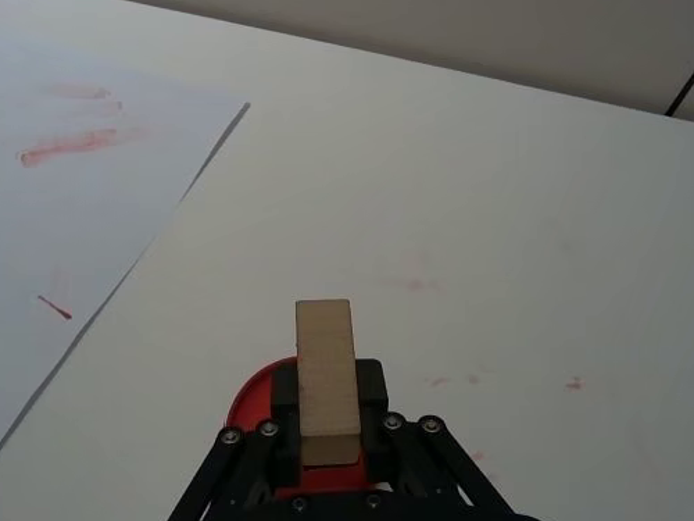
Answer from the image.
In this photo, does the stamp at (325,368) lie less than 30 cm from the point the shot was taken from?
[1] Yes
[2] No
1
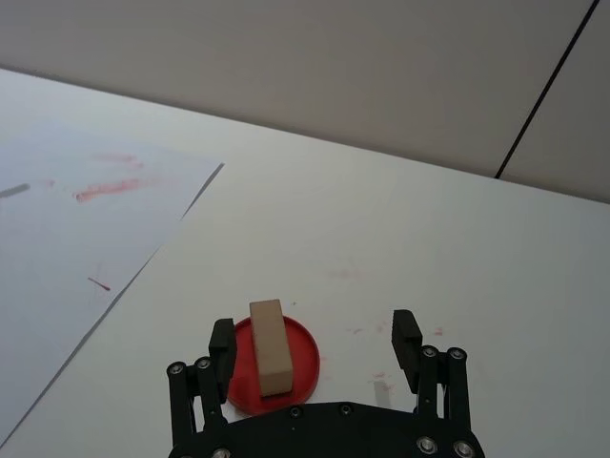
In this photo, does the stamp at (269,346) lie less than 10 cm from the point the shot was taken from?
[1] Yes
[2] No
2
